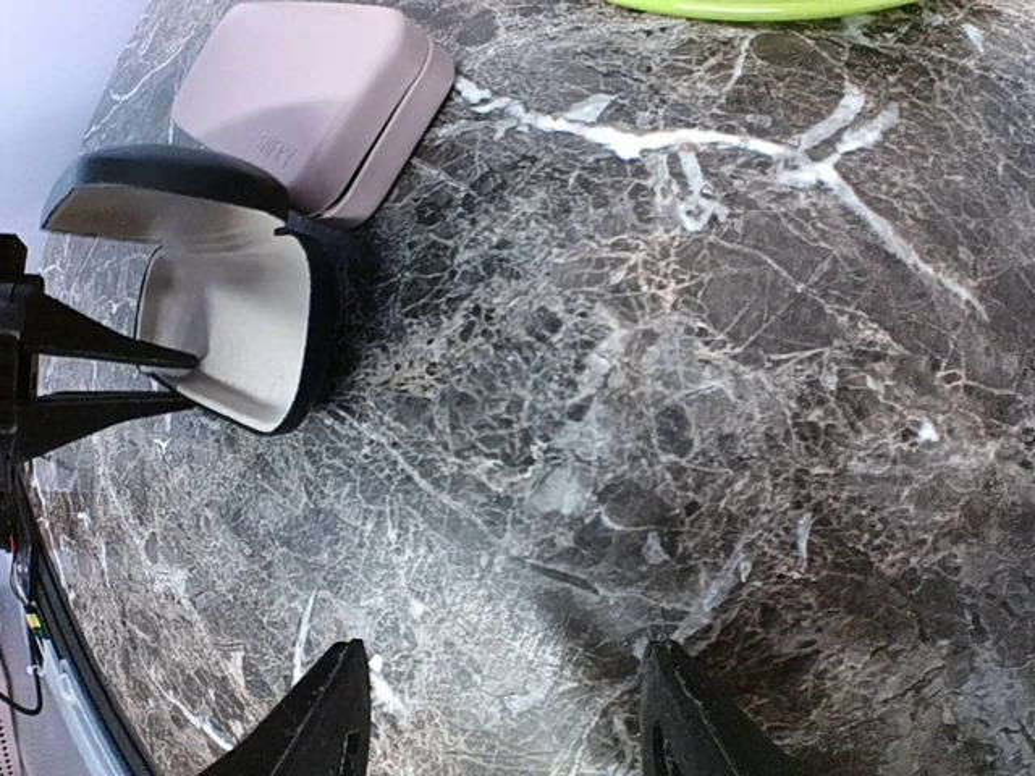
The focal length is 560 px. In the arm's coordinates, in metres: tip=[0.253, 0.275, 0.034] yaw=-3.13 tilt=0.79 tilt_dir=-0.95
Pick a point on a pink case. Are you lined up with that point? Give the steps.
Pink case: at (309, 89)
Spot straight below the gripper: (561, 638)
Gap right in the picture ~ -0.063 m
Gap up in the picture ~ 0.150 m
Picture right, in the arm's axes = (cos(yaw), sin(yaw)) = (cos(-3.13), sin(-3.13)) = (-1.000, -0.012)
Picture up, in the arm's axes = (-sin(yaw), cos(yaw)) = (0.012, -1.000)
Move = gap right * picture right + gap up * picture up = -0.063 * (-1.000, -0.012) + 0.150 * (0.012, -1.000) = (0.065, -0.149) m
Target = tip + move = (0.253, 0.275) + (0.065, -0.149) = (0.318, 0.126) m
Distance to move = sqrt(0.065**2 + (-0.149)**2) = 0.163 m
Lined up (within 0.02 m)? 0.163 >= 0.02, so no
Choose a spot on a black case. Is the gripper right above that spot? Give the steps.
Black case: at (228, 309)
Spot straight below the gripper: (561, 638)
Gap right in the picture ~ -0.132 m
Gap up in the picture ~ 0.099 m
Picture right, in the arm's axes = (cos(yaw), sin(yaw)) = (cos(-3.13), sin(-3.13)) = (-1.000, -0.012)
Picture up, in the arm's axes = (-sin(yaw), cos(yaw)) = (0.012, -1.000)
Move = gap right * picture right + gap up * picture up = -0.132 * (-1.000, -0.012) + 0.099 * (0.012, -1.000) = (0.133, -0.097) m
Target = tip + move = (0.253, 0.275) + (0.133, -0.097) = (0.386, 0.178) m
Distance to move = sqrt(0.133**2 + (-0.097)**2) = 0.165 m
Lined up (within 0.02 m)? 0.165 >= 0.02, so no
